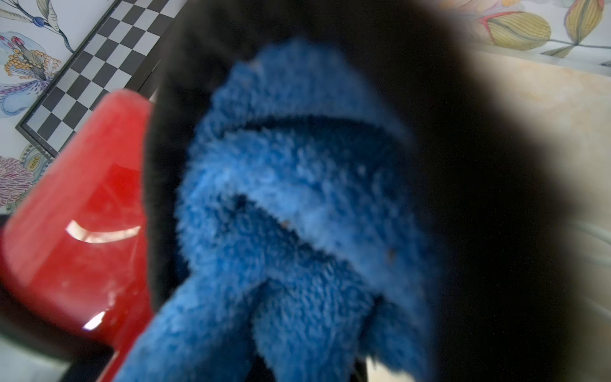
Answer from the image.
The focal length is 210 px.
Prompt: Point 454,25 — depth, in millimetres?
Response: 271 millimetres

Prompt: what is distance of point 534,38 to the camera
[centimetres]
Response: 24.7 centimetres

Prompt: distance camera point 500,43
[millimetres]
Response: 265 millimetres

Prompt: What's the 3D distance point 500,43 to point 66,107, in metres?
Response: 0.613 metres

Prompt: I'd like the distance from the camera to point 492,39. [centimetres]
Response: 26.6 centimetres

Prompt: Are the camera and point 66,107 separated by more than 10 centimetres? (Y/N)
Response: Y

